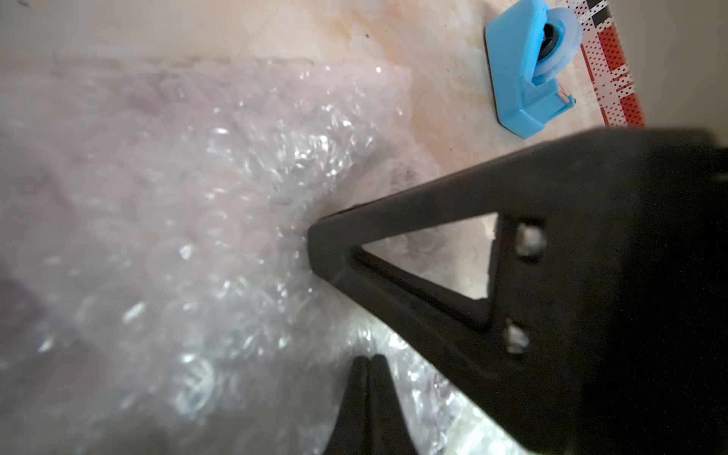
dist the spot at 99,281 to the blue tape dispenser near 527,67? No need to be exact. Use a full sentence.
Measured point to point, the spot at 99,281 and the blue tape dispenser near 527,67 are 28 cm apart.
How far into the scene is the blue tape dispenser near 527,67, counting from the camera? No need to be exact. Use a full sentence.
The z-distance from the camera to the blue tape dispenser near 527,67 is 21 cm.
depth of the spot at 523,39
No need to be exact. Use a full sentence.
The estimated depth of the spot at 523,39 from the camera is 21 cm.
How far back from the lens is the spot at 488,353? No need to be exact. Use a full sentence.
In camera coordinates, the spot at 488,353 has a depth of 7 cm.
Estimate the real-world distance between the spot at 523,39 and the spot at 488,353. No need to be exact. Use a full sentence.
Going straight from the spot at 523,39 to the spot at 488,353 covers 24 cm.
